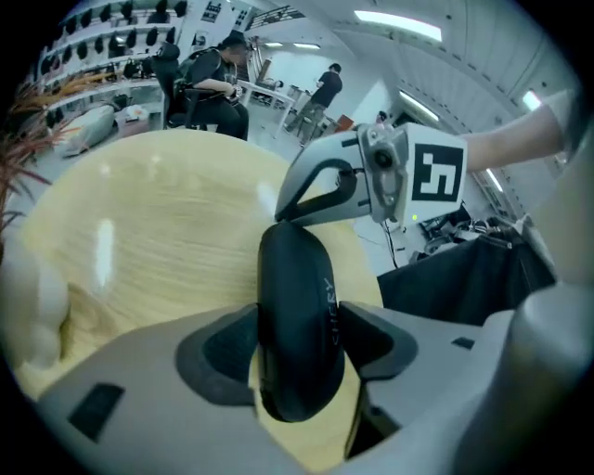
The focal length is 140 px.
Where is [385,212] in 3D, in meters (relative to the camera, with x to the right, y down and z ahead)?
(0.094, -0.024, 0.135)

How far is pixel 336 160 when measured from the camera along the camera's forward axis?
0.12 meters

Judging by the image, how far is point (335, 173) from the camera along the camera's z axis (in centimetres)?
249.3

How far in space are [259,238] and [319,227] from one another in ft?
0.35

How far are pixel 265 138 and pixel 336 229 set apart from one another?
101.88 inches

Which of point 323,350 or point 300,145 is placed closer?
point 323,350

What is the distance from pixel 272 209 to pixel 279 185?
69 mm

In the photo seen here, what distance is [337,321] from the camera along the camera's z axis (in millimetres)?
101

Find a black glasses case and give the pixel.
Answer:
[297,314]

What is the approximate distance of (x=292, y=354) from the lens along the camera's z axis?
8.1 centimetres

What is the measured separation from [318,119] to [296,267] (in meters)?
3.91

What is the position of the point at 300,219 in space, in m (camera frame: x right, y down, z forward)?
(0.002, -0.017, 0.146)

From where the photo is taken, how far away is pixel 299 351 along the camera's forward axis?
0.08 m

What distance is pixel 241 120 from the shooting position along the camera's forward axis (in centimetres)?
103.9

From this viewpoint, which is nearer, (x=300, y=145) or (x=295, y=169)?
(x=295, y=169)

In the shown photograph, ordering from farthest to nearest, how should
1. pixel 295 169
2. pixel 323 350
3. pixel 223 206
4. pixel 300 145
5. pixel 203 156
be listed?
pixel 300 145 → pixel 203 156 → pixel 223 206 → pixel 295 169 → pixel 323 350

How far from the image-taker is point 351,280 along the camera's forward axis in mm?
197

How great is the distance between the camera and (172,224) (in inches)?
4.75
